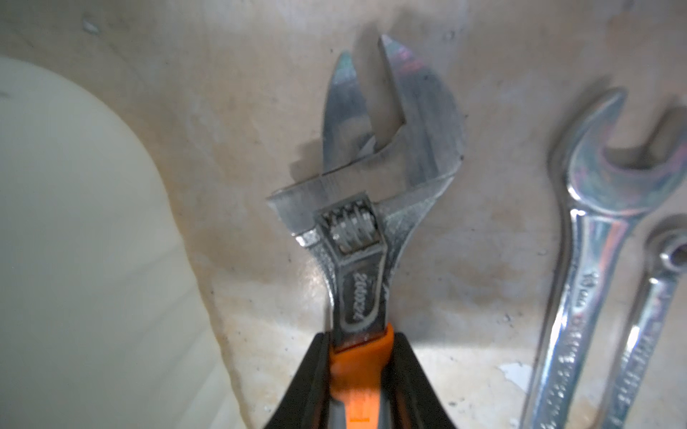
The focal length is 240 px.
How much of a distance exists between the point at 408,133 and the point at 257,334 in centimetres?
9.5

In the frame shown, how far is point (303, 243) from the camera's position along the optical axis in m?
0.073

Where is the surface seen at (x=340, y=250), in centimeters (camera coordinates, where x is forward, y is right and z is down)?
(7.4, -0.2, 1.1)

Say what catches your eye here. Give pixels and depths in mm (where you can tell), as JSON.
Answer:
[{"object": "storage box", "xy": [74, 222]}, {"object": "table", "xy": [464, 297], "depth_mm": 89}]

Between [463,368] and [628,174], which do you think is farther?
[463,368]

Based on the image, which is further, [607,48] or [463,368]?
[463,368]

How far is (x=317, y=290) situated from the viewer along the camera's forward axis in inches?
3.69

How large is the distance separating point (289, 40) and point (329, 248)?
58mm

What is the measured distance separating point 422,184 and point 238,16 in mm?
70

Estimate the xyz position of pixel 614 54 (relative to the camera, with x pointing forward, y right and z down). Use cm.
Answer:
(6.4, 7.1, -3.9)

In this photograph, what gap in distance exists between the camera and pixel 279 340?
0.334 feet

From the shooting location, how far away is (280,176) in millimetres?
82

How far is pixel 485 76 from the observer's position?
0.068 metres

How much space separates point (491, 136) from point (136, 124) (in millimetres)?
116

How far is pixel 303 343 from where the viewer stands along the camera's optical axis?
3.99 inches

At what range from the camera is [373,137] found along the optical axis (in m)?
0.071

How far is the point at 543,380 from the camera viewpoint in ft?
0.311
